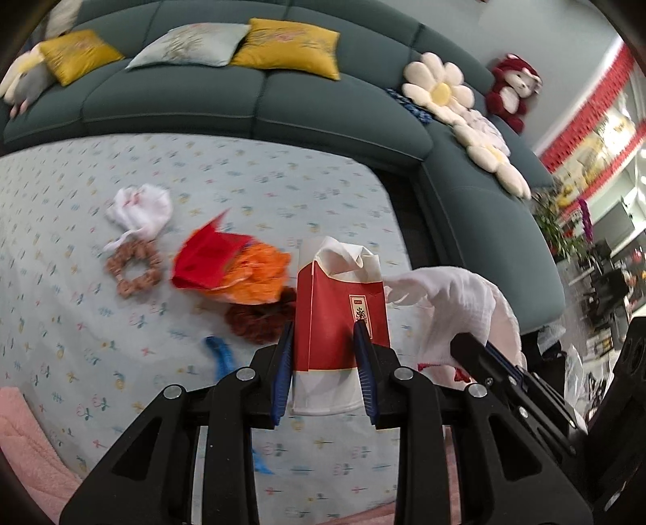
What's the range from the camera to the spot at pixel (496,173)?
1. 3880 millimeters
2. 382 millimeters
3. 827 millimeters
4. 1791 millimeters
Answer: 3. 827 millimeters
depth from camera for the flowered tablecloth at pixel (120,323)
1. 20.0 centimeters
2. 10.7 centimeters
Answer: 1. 20.0 centimeters
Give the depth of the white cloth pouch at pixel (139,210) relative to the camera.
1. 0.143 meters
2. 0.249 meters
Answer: 2. 0.249 meters
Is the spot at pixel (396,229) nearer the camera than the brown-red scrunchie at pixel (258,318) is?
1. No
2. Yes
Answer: 1. No
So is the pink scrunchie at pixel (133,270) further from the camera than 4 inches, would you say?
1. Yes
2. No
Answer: 1. Yes
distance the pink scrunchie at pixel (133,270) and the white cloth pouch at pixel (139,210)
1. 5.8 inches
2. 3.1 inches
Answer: 2. 3.1 inches
